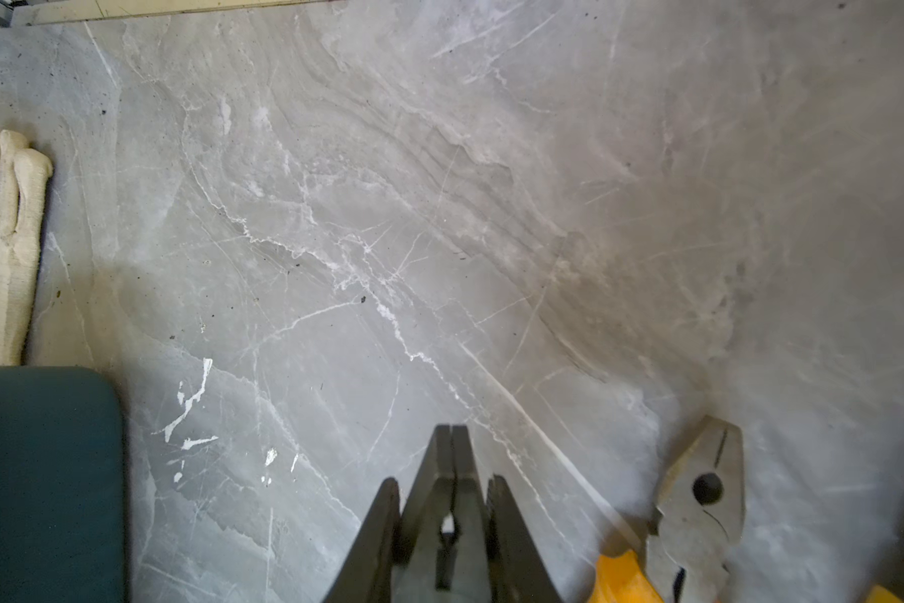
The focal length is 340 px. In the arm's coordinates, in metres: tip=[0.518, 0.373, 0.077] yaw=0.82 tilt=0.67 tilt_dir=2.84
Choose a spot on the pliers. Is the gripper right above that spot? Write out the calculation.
Pliers: pixel (699, 522)
Spot straight below the gripper: (437, 496)
Offset right in the image ≈ 0.077 m
Offset up in the image ≈ -0.015 m
Image right, in the arm's axes = (cos(yaw), sin(yaw)) = (cos(0.82), sin(0.82)) = (0.682, 0.731)
Image up, in the arm's axes = (-sin(yaw), cos(yaw)) = (-0.731, 0.682)
Move = offset right × image right + offset up × image up = 0.077 × (0.682, 0.731) + (-0.015) × (-0.731, 0.682) = (0.063, 0.046) m
Goal = tip + move = (0.518, 0.373) + (0.063, 0.046) = (0.581, 0.419) m
Length of the move = √(0.063² + 0.046²) = 0.078 m
Lined up (within 0.02 m)? 0.078 ≥ 0.02, so no
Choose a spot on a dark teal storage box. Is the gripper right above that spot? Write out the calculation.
Dark teal storage box: pixel (32, 421)
Spot straight below the gripper: (437, 496)
Offset right in the image ≈ -0.241 m
Offset up in the image ≈ -0.001 m
Image right, in the arm's axes = (cos(yaw), sin(yaw)) = (cos(0.82), sin(0.82)) = (0.682, 0.731)
Image up, in the arm's axes = (-sin(yaw), cos(yaw)) = (-0.731, 0.682)
Move = offset right × image right + offset up × image up = -0.241 × (0.682, 0.731) + (-0.001) × (-0.731, 0.682) = (-0.164, -0.177) m
Goal = tip + move = (0.518, 0.373) + (-0.164, -0.177) = (0.354, 0.196) m
Length of the move = √((-0.164)² + (-0.177)²) = 0.241 m
Lined up (within 0.02 m)? 0.241 ≥ 0.02, so no
